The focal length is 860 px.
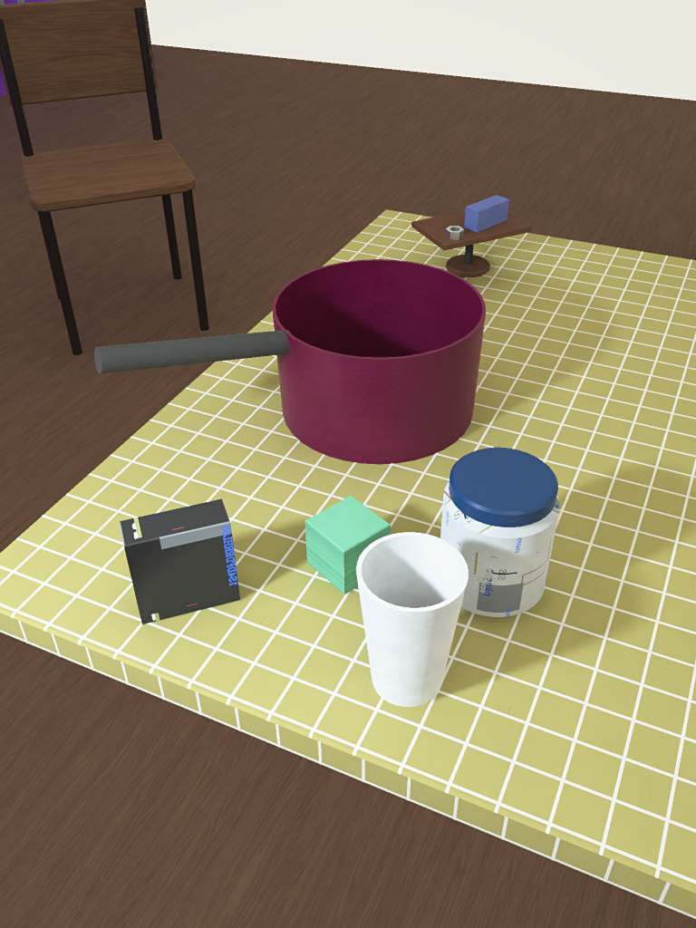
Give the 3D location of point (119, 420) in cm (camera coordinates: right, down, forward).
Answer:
(-59.7, -11.2, 224.8)

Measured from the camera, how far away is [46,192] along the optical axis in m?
2.28

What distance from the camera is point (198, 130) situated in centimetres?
419.5

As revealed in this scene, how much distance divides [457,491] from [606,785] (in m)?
0.21

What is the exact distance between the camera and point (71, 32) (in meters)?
2.38

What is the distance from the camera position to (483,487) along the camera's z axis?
60.9 cm

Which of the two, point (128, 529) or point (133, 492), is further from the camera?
point (133, 492)

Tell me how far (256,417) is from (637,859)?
1.730 feet

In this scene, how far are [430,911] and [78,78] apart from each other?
2301 millimetres

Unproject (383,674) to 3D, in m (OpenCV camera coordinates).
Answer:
(0.024, 0.140, 0.574)

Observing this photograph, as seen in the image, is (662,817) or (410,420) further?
(410,420)

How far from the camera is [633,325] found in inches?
39.67

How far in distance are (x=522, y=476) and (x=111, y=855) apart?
104.3 cm

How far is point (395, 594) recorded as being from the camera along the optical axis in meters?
0.59

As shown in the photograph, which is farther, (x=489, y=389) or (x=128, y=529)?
(x=489, y=389)

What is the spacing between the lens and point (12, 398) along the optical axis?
2.34 metres

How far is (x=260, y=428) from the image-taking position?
2.797 feet
